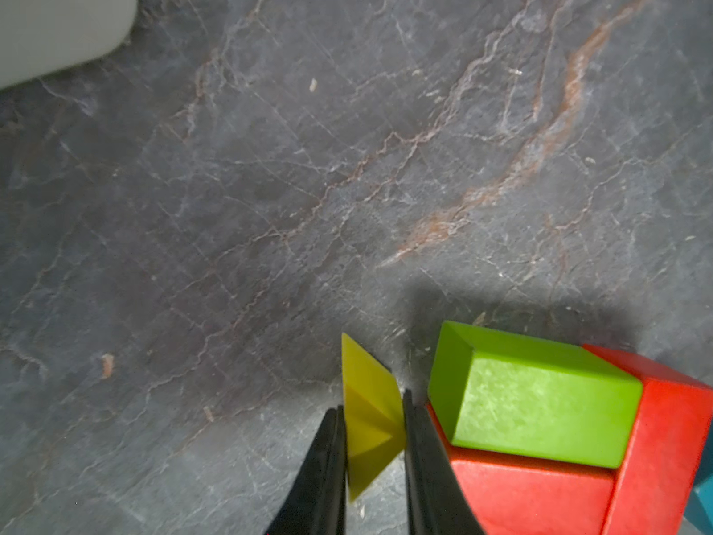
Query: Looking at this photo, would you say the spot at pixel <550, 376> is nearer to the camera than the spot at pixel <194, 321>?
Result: yes
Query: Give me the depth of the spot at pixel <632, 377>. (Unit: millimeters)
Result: 95mm
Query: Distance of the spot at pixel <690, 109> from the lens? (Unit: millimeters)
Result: 111mm
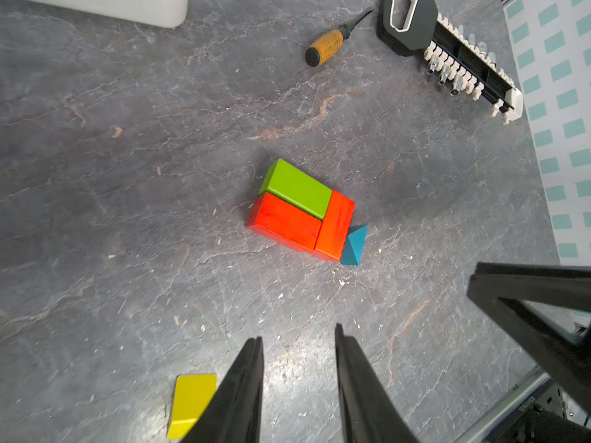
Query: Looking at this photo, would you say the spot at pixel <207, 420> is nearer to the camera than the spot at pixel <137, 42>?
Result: yes
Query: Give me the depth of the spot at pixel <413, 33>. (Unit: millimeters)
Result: 340mm
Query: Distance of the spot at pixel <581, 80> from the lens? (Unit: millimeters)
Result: 497mm
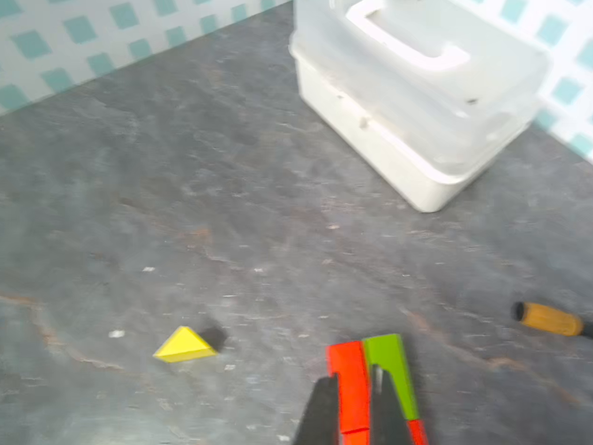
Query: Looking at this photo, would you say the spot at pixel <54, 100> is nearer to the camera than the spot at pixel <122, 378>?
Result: no
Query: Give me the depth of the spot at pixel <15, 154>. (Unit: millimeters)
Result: 434mm
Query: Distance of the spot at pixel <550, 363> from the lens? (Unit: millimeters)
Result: 266mm
